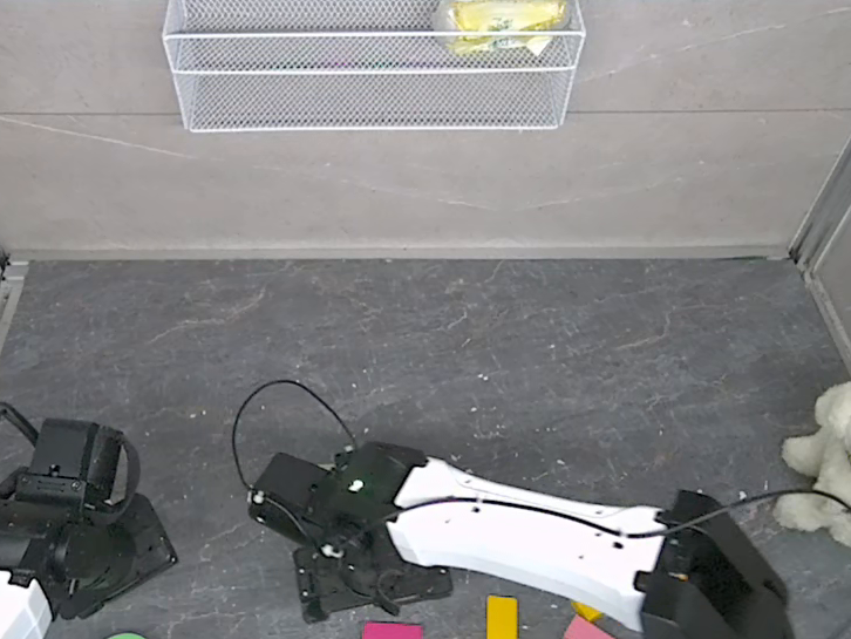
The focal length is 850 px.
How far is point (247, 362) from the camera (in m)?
1.117
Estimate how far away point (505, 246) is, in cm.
126.5
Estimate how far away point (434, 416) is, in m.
1.065
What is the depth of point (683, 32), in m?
1.003
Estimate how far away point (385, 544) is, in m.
0.606
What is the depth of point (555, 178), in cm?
116.7
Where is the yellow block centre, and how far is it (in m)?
(501, 625), 0.878 m
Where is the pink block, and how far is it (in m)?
(587, 637), 0.875 m
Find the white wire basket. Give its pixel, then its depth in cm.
(436, 58), 90.8 cm
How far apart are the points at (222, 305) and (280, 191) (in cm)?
17.6
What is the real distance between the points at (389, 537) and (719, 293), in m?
0.791
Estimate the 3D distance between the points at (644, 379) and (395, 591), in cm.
51.3
